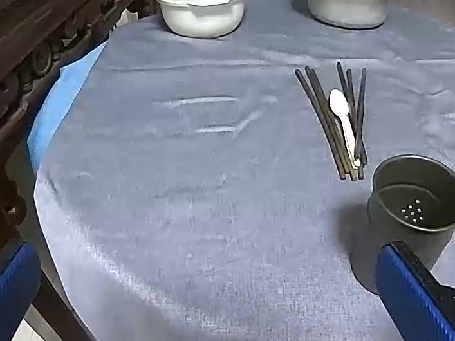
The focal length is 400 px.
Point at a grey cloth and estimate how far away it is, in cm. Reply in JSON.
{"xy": [199, 218], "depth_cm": 38.6}
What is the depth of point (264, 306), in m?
0.304
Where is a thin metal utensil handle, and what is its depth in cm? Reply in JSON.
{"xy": [300, 76], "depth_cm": 58.6}
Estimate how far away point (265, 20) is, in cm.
78.4
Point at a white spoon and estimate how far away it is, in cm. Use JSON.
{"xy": [339, 105], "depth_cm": 50.6}
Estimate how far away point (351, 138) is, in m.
0.453
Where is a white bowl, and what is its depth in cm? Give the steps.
Position in the image: (185, 18)
Edges: (161, 13), (243, 13)
Apparent size = 243 - 161 = 82 px
Actual size ≈ 15.4 cm
Depth = focal length × actual size / apparent size = 400 × 15.4 / 82 = 75.1 cm
